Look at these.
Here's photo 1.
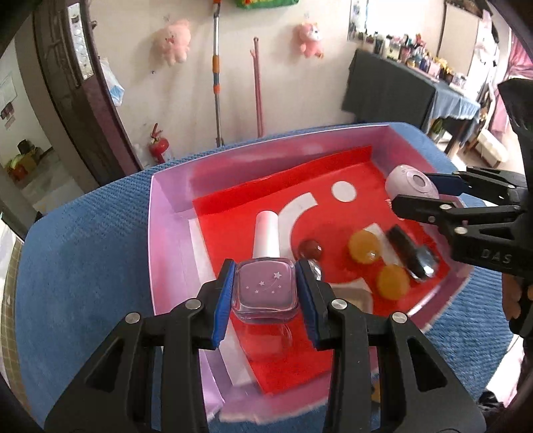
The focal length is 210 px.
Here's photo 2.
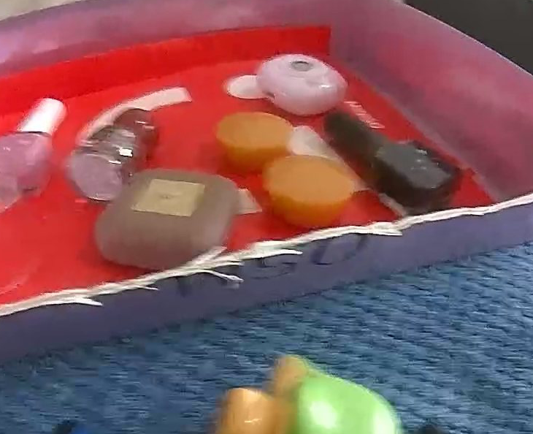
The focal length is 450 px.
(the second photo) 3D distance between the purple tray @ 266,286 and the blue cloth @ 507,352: 9cm
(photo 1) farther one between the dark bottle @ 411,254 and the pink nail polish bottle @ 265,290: the dark bottle
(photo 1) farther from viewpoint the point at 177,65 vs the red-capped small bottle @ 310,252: the point at 177,65
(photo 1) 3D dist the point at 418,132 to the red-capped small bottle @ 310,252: 44cm
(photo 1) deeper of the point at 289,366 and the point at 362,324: the point at 289,366
